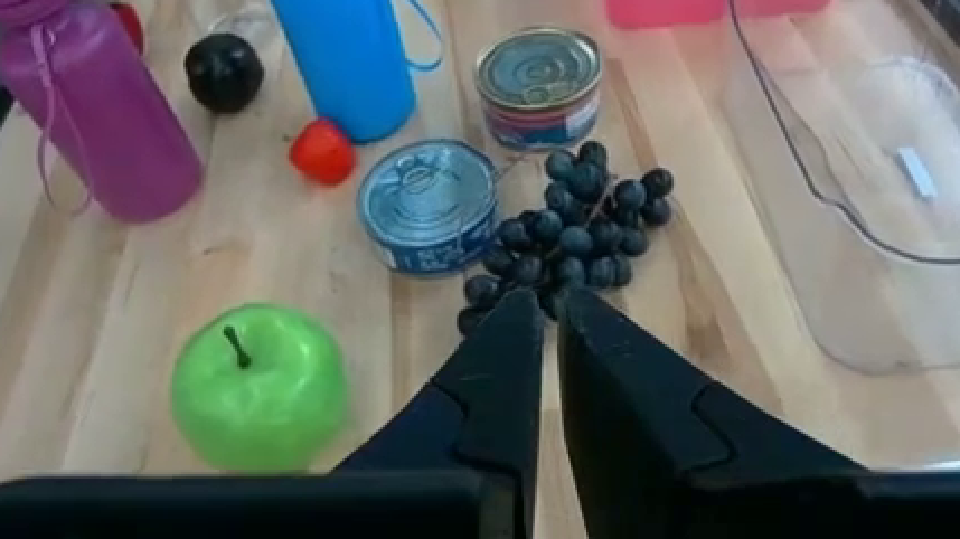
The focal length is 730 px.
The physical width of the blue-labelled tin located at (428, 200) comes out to 81 mm.
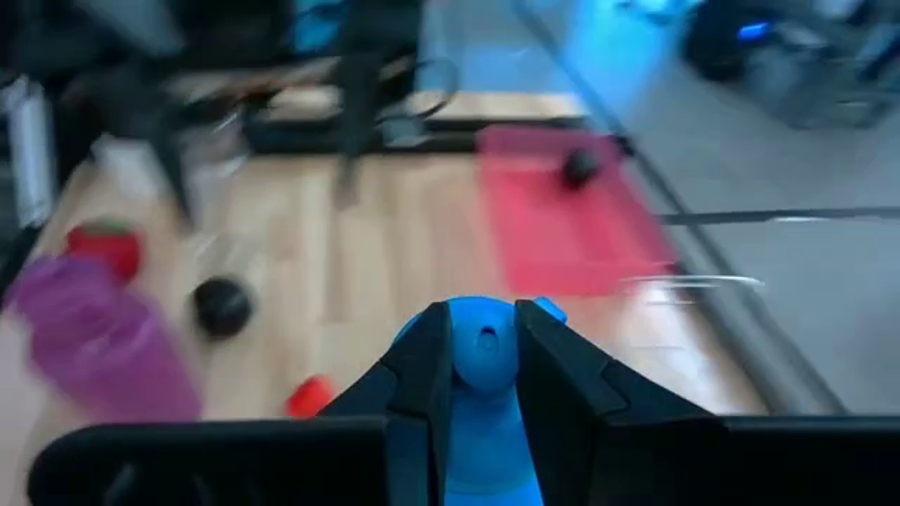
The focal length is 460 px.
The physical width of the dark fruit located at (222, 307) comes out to 48 mm.
